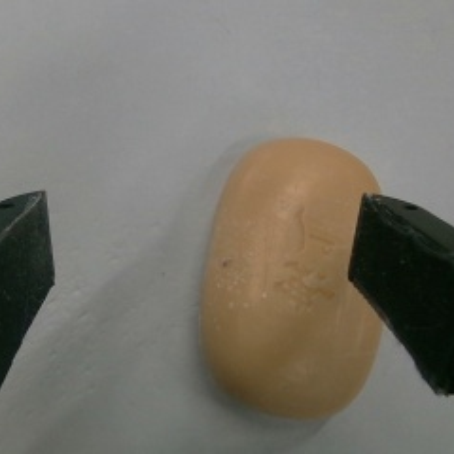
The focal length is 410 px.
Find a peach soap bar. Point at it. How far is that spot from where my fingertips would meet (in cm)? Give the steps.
Where the fingertips would meet: at (194, 209), depth ≈ 10.8 cm
Peach soap bar: at (292, 326), depth ≈ 12.1 cm
Forward = object depth - fingertip depth = 12.1 - 10.8 = 1.3 cm
Right of the fingertips ≈ 3.0 cm
Down from the fingertips ≈ 3.4 cm
Distance = √(forward² + right² + down²) = √(1.3² + 3.0² + 3.4²) = 4.7 cm
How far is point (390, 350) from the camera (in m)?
0.143
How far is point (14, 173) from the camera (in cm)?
15.8
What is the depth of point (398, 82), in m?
0.173
